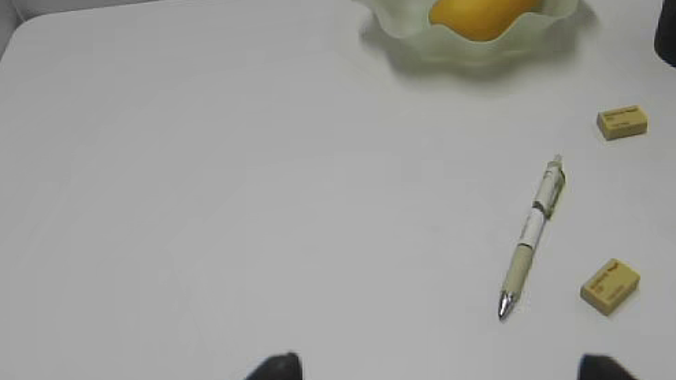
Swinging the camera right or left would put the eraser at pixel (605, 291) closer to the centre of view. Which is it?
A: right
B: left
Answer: A
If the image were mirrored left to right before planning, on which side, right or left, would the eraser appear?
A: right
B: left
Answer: B
